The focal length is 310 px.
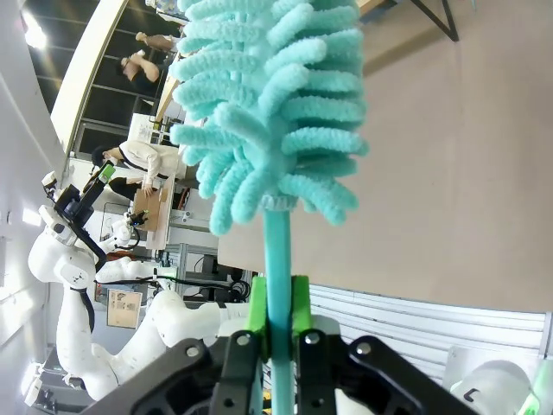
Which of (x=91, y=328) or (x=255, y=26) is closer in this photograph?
(x=255, y=26)

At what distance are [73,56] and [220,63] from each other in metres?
6.711

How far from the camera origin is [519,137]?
1.037 feet

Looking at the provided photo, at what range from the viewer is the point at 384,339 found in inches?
24.43

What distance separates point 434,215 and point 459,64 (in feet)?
0.831

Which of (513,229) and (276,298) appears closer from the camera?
(276,298)

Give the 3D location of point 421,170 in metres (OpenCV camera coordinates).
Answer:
(0.234, -0.068, 0.462)

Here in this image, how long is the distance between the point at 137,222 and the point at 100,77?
4.781m

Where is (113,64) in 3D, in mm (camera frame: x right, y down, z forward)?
(-3401, -3115, 5393)

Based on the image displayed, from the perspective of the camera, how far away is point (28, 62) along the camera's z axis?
2127 millimetres

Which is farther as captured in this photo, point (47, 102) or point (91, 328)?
point (47, 102)

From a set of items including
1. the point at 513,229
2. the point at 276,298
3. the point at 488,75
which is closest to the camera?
the point at 276,298

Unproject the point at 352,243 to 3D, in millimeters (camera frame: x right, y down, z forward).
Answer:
(145, 58, 581)

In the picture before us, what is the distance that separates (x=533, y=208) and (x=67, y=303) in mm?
1006

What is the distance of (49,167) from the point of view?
162.66 inches

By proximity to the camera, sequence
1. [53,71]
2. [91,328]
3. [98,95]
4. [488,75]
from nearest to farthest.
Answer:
[488,75]
[91,328]
[53,71]
[98,95]

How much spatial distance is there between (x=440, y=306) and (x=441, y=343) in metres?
0.073

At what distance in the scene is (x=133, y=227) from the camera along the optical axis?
239.2 centimetres

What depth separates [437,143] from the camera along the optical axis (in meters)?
0.439

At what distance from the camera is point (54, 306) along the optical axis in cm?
488.3

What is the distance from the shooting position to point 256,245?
91.5 cm

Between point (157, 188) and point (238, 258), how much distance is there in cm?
175.8

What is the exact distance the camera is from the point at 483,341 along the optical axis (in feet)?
1.378
